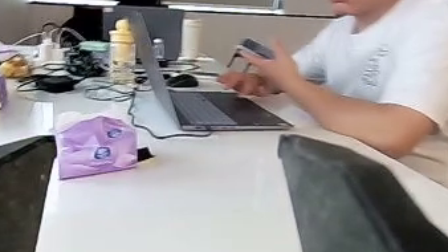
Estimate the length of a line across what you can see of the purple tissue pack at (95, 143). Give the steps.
Actual span ≈ 7.8 cm
Edge pixels: (92, 116), (100, 173)
Span in pixels = √((100 − 92)² + (173 − 116)²) = 58 px
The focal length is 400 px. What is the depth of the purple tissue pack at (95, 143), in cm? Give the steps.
Distance = focal length × actual span / span in pixels = 400 × 7.8 / 58 = 53.8 cm
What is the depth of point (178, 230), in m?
0.428
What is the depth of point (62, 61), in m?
1.298
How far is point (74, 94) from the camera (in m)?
1.009
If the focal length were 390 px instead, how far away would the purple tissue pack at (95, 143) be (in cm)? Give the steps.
Distance = focal length × actual span / span in pixels = 390 × 7.8 / 58 = 52.4 cm
